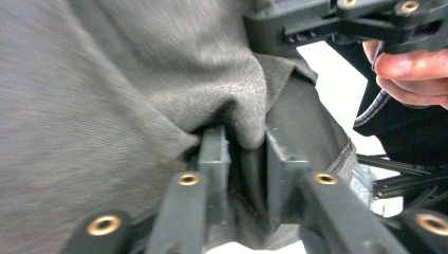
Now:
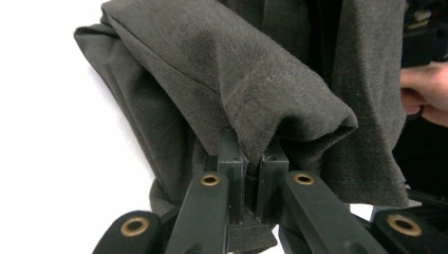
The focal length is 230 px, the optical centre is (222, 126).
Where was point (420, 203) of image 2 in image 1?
[397, 173]
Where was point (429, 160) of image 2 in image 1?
[406, 132]
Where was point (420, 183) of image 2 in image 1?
[398, 154]
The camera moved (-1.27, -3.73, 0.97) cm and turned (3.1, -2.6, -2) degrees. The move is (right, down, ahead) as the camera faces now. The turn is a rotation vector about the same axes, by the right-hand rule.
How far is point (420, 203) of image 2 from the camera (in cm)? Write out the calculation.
Match in image 1: (397, 173)
Lens distortion: small
With the camera's turn undone = (397, 173) rotated by (-3.1, 2.6, 2) degrees = (415, 195)
Disparity in y = 195 - 203 = -8 px, too small to triangulate
Depth ≈ 108.3 cm
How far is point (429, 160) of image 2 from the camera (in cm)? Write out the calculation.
Match in image 1: (406, 132)
Lens distortion: small
With the camera's turn undone = (406, 132) rotated by (-3.1, 2.6, 2) degrees = (424, 152)
Disparity in y = 152 - 160 = -8 px, too small to triangulate
Depth ≈ 102.6 cm
